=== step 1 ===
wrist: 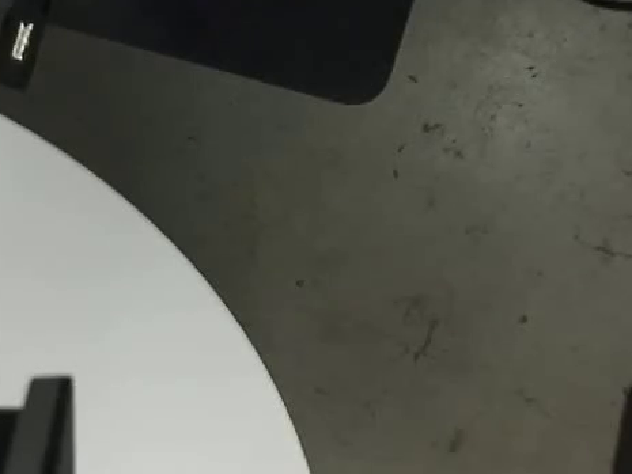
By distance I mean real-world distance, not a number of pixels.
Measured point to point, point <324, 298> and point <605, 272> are 0.47 m apart.
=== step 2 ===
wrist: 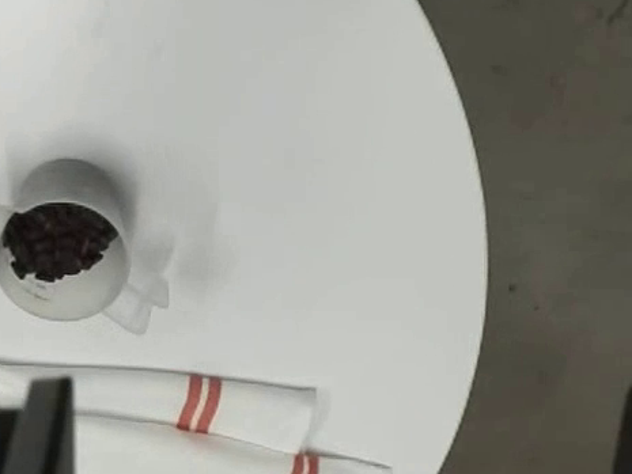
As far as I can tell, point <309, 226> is 0.69 m from the camera.
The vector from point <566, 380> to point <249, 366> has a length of 1.17 m.
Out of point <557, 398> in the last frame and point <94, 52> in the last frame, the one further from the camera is point <557, 398> in the last frame.
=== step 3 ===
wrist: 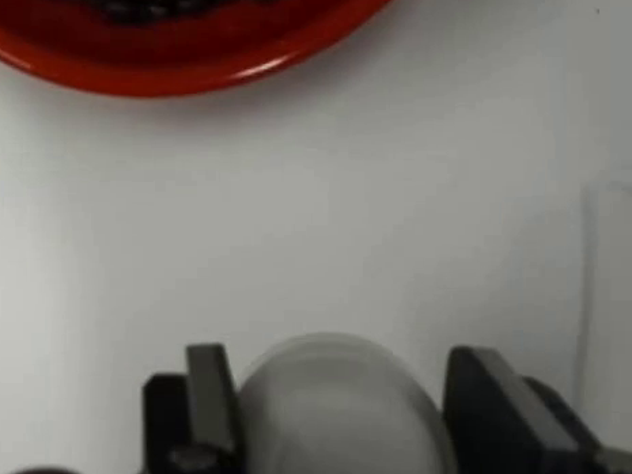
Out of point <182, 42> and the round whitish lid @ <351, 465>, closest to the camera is the round whitish lid @ <351, 465>.
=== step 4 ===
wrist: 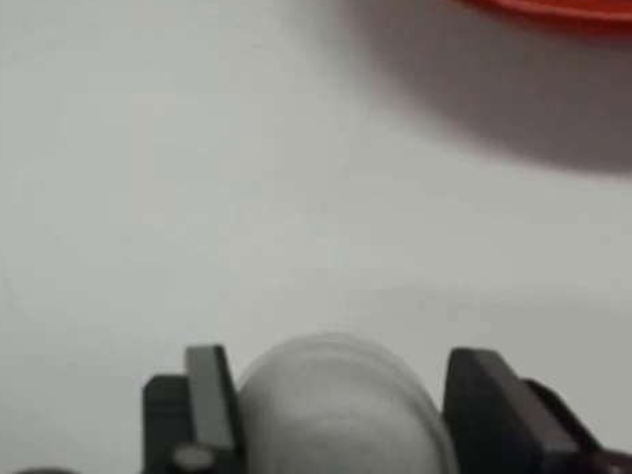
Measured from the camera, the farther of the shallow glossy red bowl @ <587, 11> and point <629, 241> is point <629, 241>.
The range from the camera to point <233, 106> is 0.26 m.
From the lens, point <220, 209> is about 0.25 m away.
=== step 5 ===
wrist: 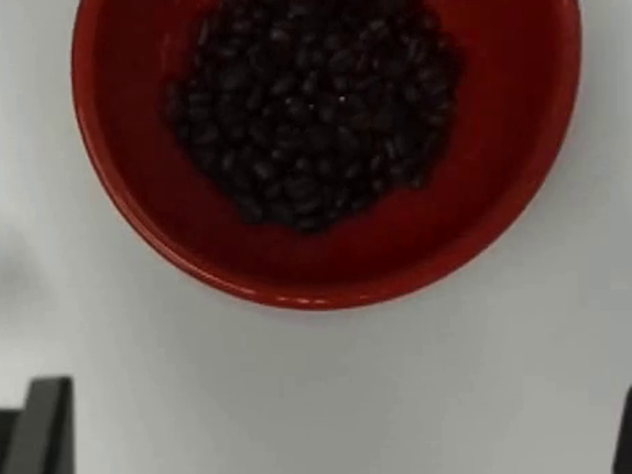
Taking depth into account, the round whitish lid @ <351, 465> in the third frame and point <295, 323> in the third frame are 0.14 m apart.
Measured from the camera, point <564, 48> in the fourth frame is 0.25 m away.
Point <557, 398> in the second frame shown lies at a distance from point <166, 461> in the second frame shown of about 1.20 m.
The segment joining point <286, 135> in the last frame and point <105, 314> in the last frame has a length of 0.10 m.
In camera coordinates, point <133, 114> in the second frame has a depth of 0.63 m.
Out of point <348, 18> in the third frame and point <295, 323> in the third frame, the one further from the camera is point <295, 323> in the third frame.
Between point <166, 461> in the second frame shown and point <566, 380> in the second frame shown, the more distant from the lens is point <566, 380> in the second frame shown.
